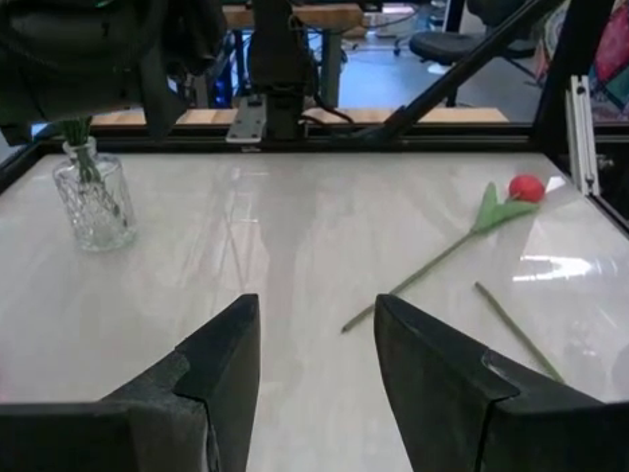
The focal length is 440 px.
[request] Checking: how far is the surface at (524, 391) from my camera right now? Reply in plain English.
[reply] About 0.063 m.
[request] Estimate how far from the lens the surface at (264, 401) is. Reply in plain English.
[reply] About 0.300 m from the camera.
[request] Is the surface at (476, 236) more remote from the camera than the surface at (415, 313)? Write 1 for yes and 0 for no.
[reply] 1
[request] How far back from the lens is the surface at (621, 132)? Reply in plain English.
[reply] 0.645 m or so.
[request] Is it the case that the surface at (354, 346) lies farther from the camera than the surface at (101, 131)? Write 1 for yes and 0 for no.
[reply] 0
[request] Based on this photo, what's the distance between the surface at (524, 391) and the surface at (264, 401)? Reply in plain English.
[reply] My estimate is 0.263 m.
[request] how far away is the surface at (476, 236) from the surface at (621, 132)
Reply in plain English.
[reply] Approximately 0.348 m.
